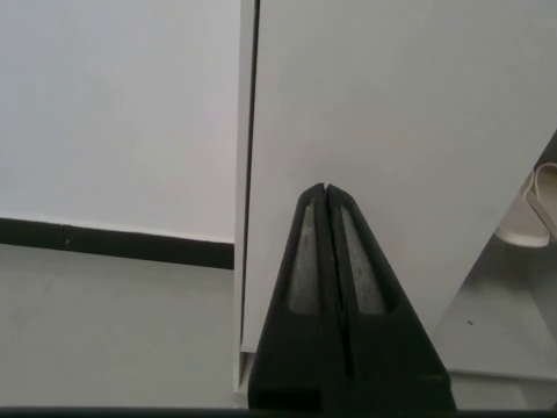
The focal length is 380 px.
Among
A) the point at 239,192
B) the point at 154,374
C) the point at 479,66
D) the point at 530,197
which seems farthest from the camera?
the point at 154,374

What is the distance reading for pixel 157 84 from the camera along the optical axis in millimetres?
539

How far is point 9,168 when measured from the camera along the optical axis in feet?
2.127

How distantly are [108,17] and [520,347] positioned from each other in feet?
2.365

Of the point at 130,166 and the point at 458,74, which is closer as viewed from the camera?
the point at 458,74

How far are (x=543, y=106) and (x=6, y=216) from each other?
0.830 m

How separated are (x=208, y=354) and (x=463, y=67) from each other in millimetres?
553

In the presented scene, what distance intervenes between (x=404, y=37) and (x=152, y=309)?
1.977ft

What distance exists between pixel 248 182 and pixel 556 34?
0.745 ft

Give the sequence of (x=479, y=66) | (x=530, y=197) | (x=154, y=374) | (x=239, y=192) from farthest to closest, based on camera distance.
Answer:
(x=154, y=374), (x=530, y=197), (x=239, y=192), (x=479, y=66)

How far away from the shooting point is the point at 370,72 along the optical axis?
0.245 meters

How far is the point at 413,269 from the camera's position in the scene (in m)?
0.366

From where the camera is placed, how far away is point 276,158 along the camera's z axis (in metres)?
0.287

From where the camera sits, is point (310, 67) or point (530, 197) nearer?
point (310, 67)

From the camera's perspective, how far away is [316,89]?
253 millimetres

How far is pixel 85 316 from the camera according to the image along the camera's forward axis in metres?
0.651

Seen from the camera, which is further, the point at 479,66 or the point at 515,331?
the point at 515,331

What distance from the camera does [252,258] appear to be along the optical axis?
0.356 m

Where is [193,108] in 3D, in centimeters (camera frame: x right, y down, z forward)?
(-12.4, -14.6, 55.7)

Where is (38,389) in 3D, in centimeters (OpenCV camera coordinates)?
(-35.0, 26.4, 55.9)

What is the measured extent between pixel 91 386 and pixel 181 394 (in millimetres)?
134

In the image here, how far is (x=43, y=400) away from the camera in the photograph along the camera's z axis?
53.8 centimetres

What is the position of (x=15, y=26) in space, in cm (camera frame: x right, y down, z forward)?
(-34.3, -23.9, 50.7)
